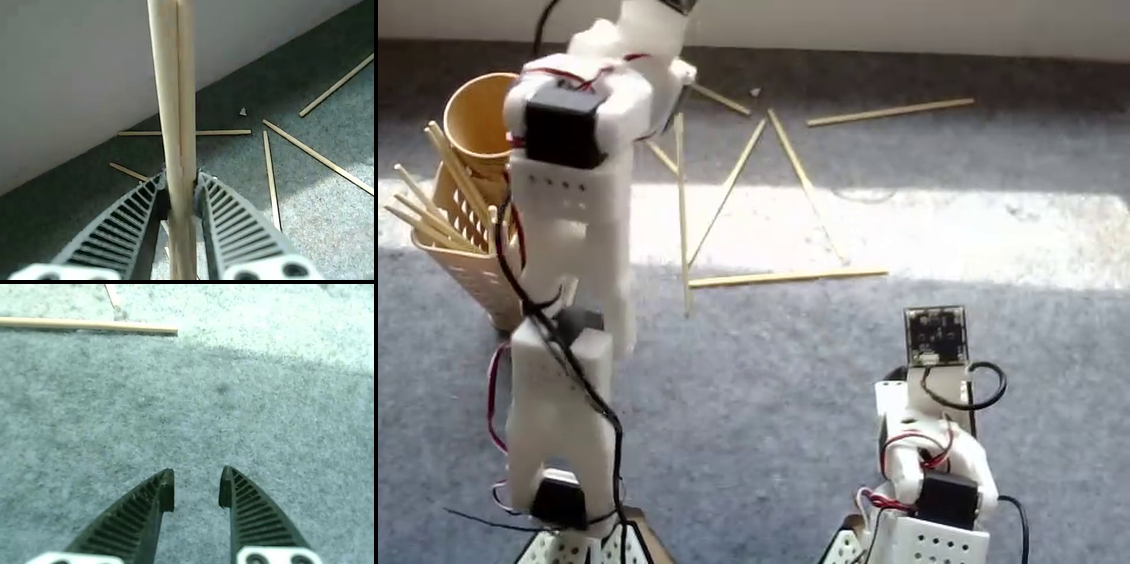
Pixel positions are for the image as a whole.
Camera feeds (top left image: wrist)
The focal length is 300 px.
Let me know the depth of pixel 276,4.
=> ~37.8 centimeters.
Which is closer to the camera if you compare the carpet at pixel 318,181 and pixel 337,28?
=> The carpet at pixel 318,181.
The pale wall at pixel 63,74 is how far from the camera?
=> ~35.0 centimeters.
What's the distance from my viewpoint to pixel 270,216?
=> ~33.4 centimeters.
